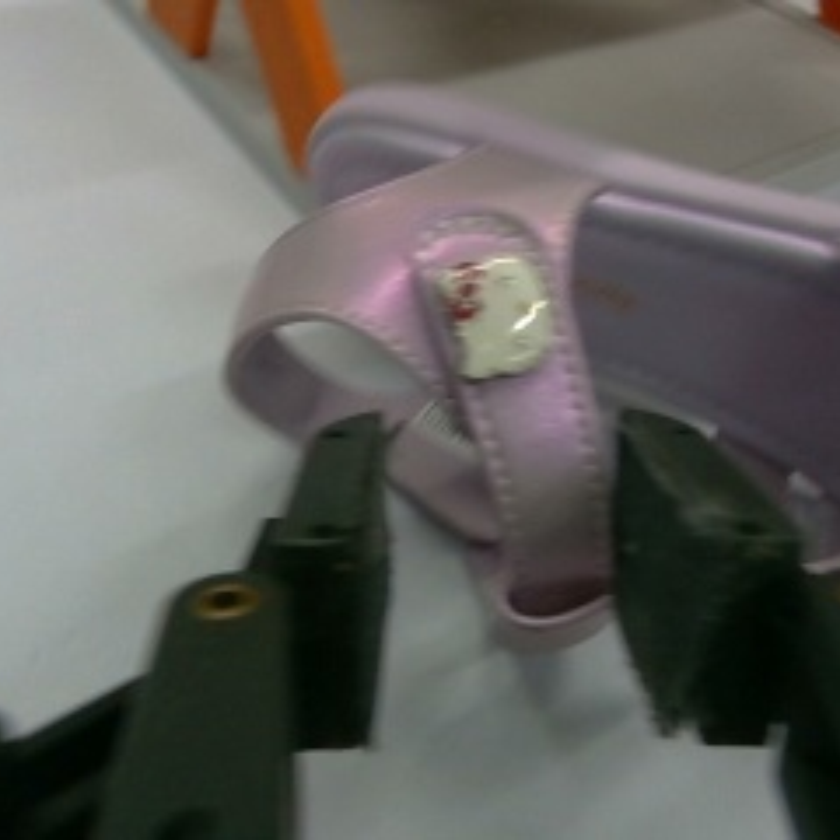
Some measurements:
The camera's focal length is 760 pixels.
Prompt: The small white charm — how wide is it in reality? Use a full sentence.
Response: Edge to edge, the small white charm spans 0.012 meters.

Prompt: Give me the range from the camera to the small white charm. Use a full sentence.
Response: The image puts the small white charm at a depth of 0.089 meters.

